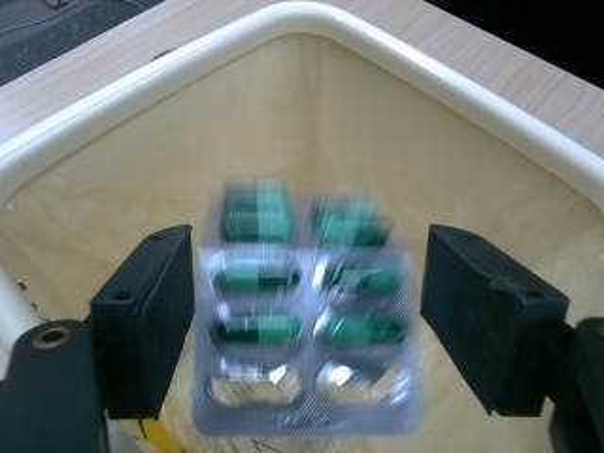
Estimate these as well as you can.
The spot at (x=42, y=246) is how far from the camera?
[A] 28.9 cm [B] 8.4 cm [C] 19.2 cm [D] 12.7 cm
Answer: D
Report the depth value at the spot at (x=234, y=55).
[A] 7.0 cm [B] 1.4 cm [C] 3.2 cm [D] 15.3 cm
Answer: D
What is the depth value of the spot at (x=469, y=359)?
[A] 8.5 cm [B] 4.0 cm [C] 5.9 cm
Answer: A
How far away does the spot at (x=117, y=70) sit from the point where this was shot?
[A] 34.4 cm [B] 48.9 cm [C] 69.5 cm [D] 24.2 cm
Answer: A
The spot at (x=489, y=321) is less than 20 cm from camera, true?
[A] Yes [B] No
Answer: A
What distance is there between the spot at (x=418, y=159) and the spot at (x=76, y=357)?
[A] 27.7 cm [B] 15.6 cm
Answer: B
